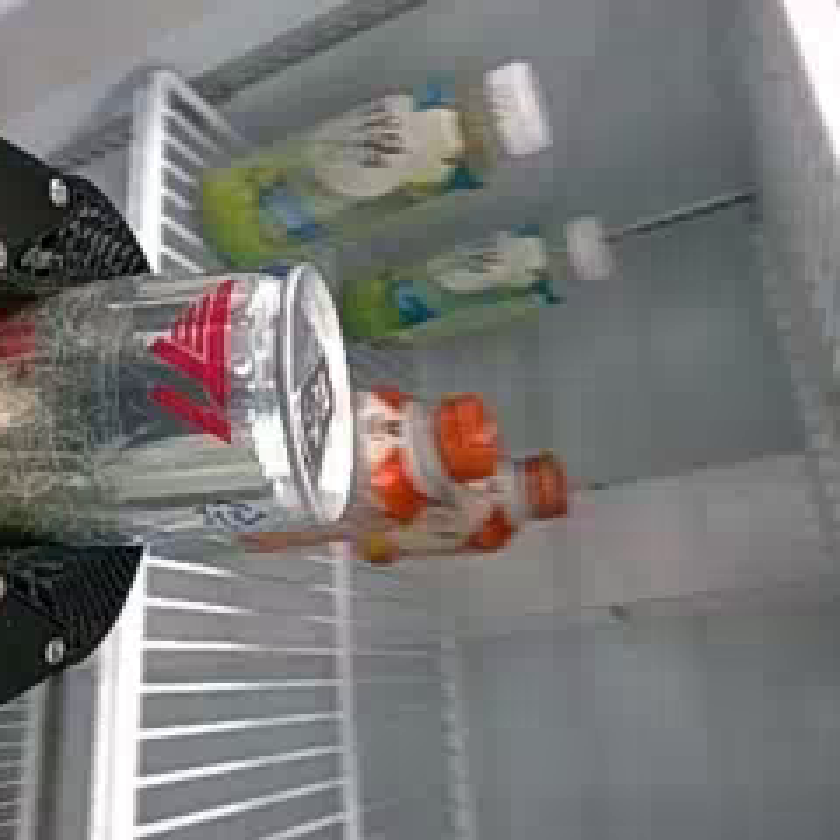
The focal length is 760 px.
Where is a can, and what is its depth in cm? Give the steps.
Position in the image: (120, 411)
Edge pixels: (44, 304), (66, 544)
Apparent size = √((66 - 44)² + (544 - 304)²) = 241 px
Real size ≈ 4.9 cm
Depth = focal length · real size / apparent size = 760 · 4.9 / 241 = 15.5 cm
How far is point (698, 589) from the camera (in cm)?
51.2
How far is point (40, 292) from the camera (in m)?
0.153
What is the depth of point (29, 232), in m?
0.143
